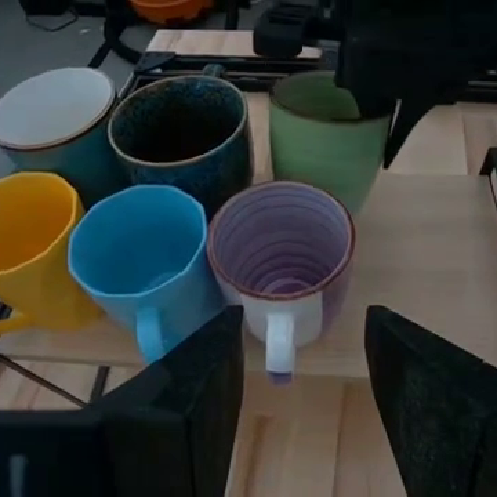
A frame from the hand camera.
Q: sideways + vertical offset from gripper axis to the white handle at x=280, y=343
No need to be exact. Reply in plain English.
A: To line the gripper up with the white handle at x=280, y=343 in its own frame, it should move 1 centimeter to the left and 7 centimeters down.
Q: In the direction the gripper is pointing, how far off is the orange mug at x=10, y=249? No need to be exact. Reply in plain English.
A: The orange mug at x=10, y=249 lies ahead of the gripper tips, along the gripper axis, by 21 centimeters.
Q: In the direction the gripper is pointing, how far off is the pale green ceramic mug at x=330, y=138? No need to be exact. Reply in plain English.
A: The pale green ceramic mug at x=330, y=138 lies ahead of the gripper tips, along the gripper axis, by 20 centimeters.
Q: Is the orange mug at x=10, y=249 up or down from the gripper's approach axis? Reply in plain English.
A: To aim directly at the orange mug at x=10, y=249, the end effector must shift, in its own frame, down.
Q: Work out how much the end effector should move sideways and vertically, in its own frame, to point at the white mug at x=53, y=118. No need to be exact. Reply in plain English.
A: Aligning the claw with the white mug at x=53, y=118 in the gripper's own frame takes 17 centimeters to the left and 4 centimeters up.
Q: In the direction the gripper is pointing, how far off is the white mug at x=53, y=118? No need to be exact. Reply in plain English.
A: The white mug at x=53, y=118 lies ahead of the gripper tips, along the gripper axis, by 23 centimeters.
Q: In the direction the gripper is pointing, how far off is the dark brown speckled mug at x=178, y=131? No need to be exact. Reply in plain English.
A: The dark brown speckled mug at x=178, y=131 lies ahead of the gripper tips, along the gripper axis, by 27 centimeters.
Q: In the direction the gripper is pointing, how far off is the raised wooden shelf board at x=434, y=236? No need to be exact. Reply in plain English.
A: The raised wooden shelf board at x=434, y=236 lies ahead of the gripper tips, along the gripper axis, by 26 centimeters.
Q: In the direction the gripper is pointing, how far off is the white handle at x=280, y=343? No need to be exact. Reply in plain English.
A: The white handle at x=280, y=343 lies ahead of the gripper tips, along the gripper axis, by 11 centimeters.
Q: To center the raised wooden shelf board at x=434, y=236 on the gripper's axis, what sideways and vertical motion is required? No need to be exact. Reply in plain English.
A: The in-plane displacement from the gripper axis to the raised wooden shelf board at x=434, y=236 amounts to 12 centimeters to the right and 6 centimeters down.
